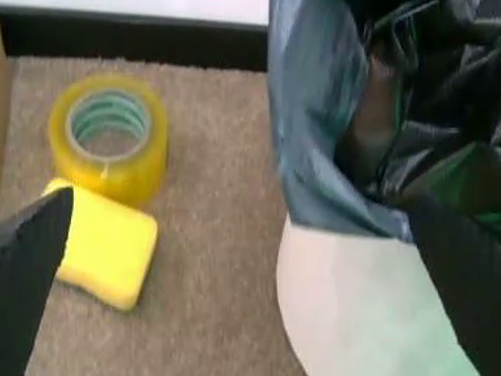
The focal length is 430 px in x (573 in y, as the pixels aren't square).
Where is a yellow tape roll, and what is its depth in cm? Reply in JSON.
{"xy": [105, 101], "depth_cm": 47.2}
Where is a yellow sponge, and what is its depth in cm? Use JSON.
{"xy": [111, 241], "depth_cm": 39.5}
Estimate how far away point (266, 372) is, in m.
0.378
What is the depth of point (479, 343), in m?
0.098
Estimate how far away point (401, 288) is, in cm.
24.5
